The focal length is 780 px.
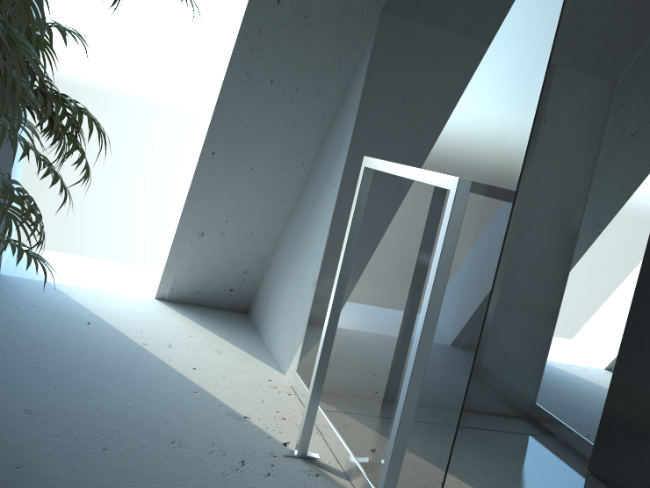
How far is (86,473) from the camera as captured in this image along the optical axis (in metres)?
1.85

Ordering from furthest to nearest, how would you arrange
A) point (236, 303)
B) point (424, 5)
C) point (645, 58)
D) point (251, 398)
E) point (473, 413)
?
1. point (236, 303)
2. point (473, 413)
3. point (645, 58)
4. point (251, 398)
5. point (424, 5)

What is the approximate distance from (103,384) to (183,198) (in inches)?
43.4

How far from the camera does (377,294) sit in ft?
7.22

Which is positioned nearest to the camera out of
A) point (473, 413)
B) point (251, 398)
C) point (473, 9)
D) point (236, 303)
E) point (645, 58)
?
point (473, 9)

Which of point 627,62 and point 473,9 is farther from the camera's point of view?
point 627,62

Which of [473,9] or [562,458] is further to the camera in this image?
[562,458]

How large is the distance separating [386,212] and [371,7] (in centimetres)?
83

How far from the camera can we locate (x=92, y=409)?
7.32 feet

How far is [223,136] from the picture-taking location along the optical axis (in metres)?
3.02

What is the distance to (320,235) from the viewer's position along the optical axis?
9.36 ft

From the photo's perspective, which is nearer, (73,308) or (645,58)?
(645,58)

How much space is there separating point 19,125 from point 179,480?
0.99m

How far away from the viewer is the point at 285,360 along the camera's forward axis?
298 centimetres

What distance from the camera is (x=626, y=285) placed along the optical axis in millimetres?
2698

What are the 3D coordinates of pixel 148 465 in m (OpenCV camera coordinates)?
(-0.43, 0.54, 1.96)

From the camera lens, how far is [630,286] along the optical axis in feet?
8.80

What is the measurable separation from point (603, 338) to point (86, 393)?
1756 millimetres

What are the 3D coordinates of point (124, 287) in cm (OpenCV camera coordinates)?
(-93, 20, 369)

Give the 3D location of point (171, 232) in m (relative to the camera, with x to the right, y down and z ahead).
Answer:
(-0.68, -0.05, 3.52)

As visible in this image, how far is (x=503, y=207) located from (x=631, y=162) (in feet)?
4.66

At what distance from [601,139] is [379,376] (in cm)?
151

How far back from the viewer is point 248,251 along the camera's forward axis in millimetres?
3491
